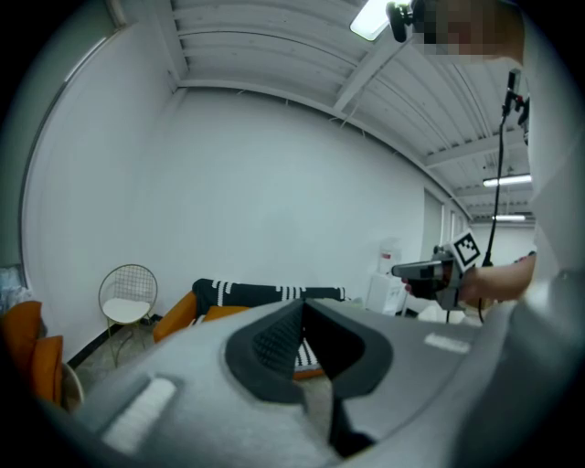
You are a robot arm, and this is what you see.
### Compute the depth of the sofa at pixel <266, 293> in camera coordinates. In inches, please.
Approximately 49.2 inches.

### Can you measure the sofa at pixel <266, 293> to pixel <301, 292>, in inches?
Approximately 13.8 inches.

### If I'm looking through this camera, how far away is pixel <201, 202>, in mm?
Approximately 1103 millimeters.

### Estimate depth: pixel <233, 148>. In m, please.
Approximately 1.157 meters.

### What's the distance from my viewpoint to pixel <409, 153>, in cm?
Approximately 158.0 centimeters.

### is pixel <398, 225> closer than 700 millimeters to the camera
No.

